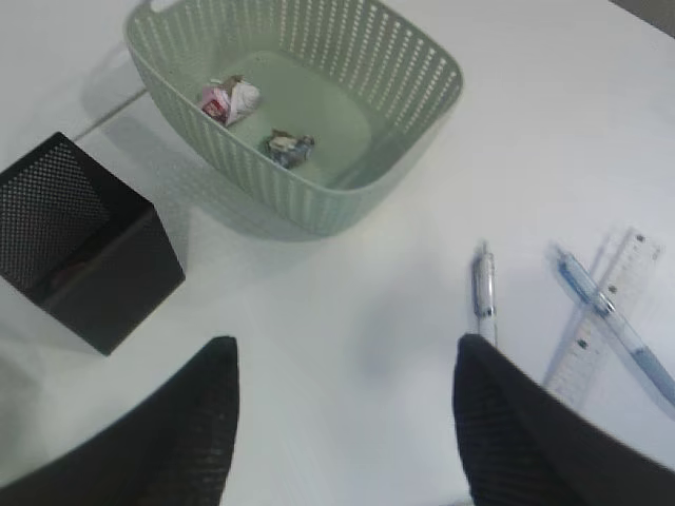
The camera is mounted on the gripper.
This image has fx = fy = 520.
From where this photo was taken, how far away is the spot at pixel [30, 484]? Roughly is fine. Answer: Looks like 7cm.
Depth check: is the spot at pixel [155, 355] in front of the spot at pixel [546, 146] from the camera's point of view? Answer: Yes.
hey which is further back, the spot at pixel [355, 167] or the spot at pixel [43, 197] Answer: The spot at pixel [355, 167] is more distant.
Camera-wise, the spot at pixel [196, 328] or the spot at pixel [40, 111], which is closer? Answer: the spot at pixel [196, 328]
